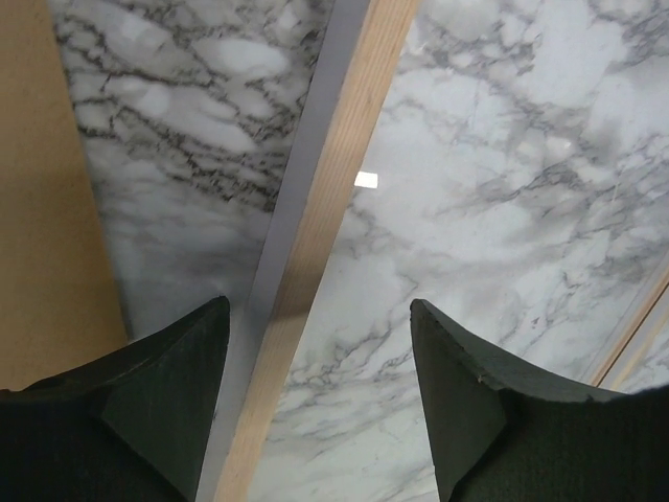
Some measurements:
the point at (221, 311) camera distance: 137 millimeters
the point at (514, 296)-the point at (381, 173) closer to camera: the point at (381, 173)
nearer the camera, the point at (291, 451) or the point at (215, 270): the point at (215, 270)
range to the point at (169, 189): 124 millimeters
distance from camera to the point at (27, 341): 120 millimeters
